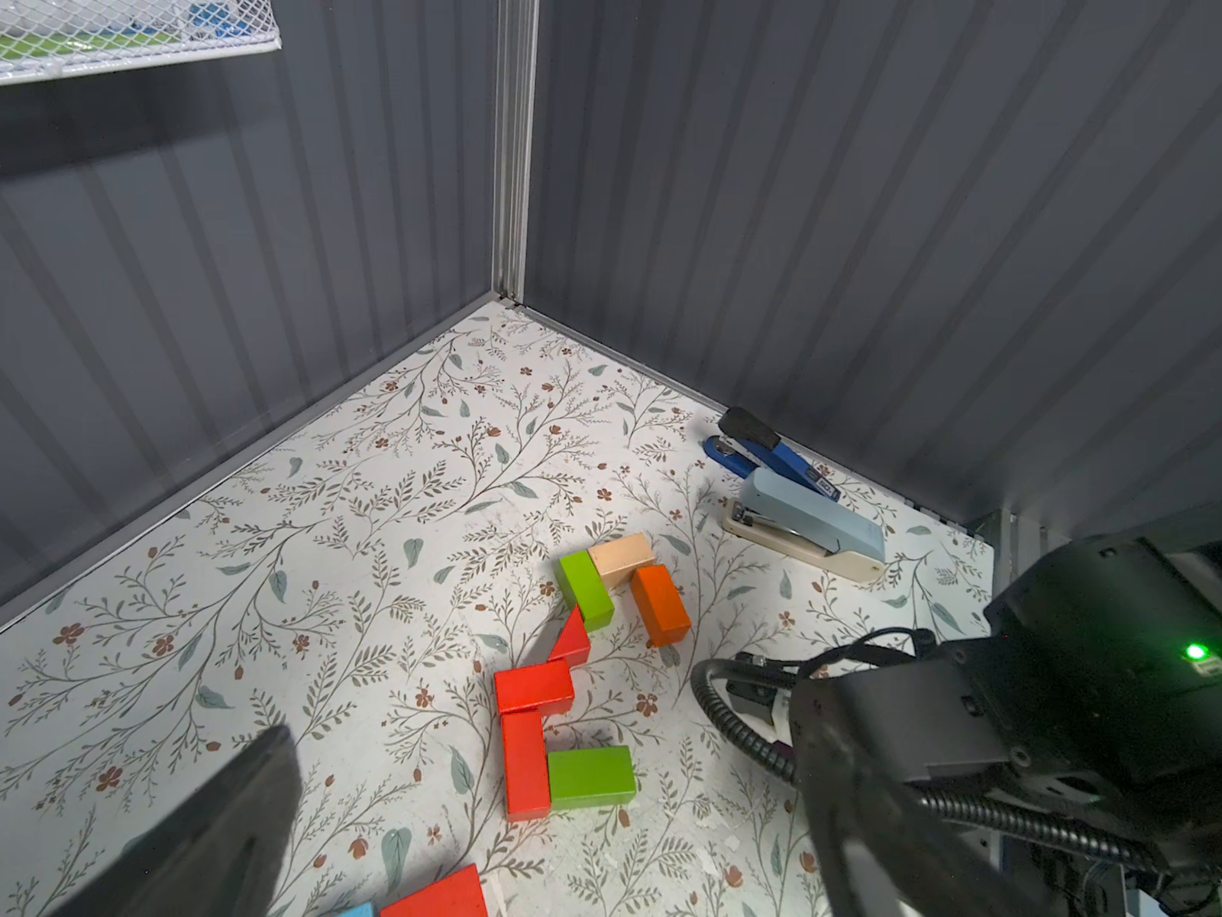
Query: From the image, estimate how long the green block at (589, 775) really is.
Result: 60 mm
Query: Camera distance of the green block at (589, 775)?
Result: 360 mm
